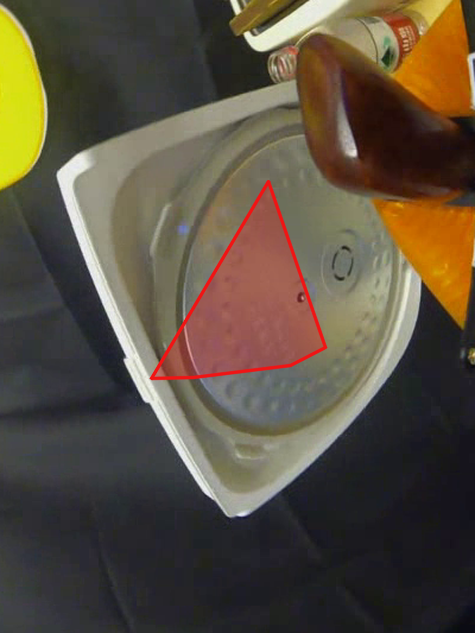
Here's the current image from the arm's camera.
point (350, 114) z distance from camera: 0.060 meters
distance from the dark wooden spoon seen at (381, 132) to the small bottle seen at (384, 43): 0.256 meters
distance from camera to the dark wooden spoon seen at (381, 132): 0.063 meters
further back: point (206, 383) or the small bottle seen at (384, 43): the small bottle seen at (384, 43)
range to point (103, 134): 0.452 meters
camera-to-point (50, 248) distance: 0.528 meters
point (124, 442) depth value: 0.742 meters
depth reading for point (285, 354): 0.205 meters
